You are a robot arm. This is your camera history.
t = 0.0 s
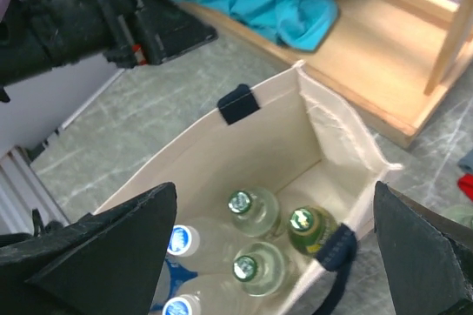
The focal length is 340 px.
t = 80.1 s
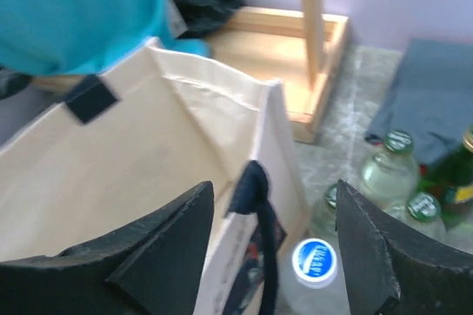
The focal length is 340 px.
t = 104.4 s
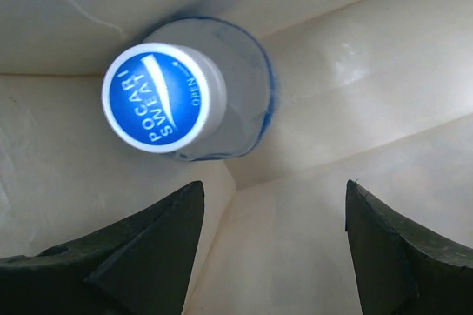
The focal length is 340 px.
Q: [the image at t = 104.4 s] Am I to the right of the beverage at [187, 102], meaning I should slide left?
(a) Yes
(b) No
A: a
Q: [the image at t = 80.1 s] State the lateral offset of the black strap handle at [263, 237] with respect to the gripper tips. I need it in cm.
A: 1.0 centimeters to the left
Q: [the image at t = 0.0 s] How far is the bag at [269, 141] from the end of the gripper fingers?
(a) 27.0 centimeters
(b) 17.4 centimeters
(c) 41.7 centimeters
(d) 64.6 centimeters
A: a
